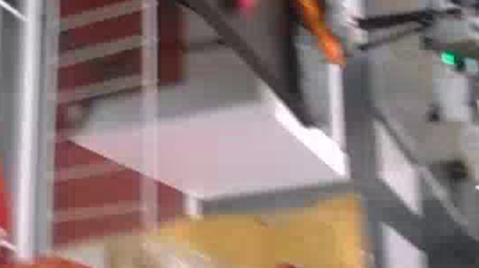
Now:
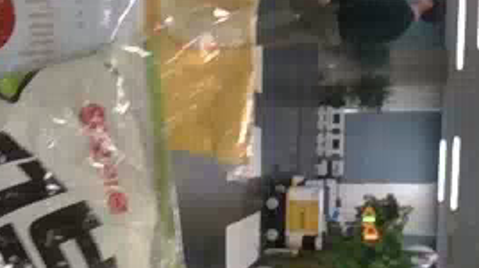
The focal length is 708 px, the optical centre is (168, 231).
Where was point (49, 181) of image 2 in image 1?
out of view
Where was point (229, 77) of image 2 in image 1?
out of view
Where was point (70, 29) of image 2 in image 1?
out of view
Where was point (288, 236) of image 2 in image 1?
out of view
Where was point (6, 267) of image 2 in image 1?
out of view
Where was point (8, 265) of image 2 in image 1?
out of view
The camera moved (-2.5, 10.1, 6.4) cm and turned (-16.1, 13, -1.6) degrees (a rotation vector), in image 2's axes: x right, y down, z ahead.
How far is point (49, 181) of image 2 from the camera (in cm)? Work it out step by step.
Same point in image 1: out of view, so can't triangulate
Depth ~ 25.1 cm
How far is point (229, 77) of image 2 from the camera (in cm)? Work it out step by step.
Same point in image 1: out of view, so can't triangulate
Depth ~ 29.6 cm
